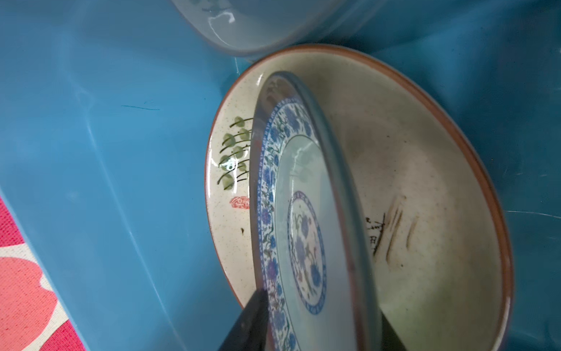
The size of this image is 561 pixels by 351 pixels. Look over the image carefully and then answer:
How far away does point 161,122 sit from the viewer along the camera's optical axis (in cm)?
20.9

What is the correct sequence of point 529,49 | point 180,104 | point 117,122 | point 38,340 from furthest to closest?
point 38,340 > point 180,104 > point 117,122 > point 529,49

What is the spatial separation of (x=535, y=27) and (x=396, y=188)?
9.4cm

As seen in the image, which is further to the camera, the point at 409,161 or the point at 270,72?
the point at 270,72

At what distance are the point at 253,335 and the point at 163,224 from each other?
18.1 centimetres

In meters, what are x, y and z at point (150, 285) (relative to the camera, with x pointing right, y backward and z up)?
(-0.109, -0.227, -0.087)

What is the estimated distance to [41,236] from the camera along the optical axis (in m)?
0.186

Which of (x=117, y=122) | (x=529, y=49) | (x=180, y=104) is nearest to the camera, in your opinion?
(x=529, y=49)

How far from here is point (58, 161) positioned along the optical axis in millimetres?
180

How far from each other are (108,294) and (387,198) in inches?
8.68

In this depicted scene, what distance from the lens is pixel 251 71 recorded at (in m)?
0.135

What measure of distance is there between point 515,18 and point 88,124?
0.829ft

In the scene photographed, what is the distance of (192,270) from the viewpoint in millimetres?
246

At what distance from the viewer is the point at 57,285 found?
19.5 centimetres

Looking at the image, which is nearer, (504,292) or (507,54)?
(504,292)

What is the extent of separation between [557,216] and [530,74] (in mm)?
72

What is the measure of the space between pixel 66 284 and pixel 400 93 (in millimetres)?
246

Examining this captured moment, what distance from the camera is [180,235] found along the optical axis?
0.240 metres

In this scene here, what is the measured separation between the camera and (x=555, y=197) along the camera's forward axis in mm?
111

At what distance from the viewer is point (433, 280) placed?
105mm

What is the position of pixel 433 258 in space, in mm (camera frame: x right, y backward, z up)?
(69, -104, -35)

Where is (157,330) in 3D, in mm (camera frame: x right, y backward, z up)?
(-103, -229, -123)

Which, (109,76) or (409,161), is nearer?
(409,161)
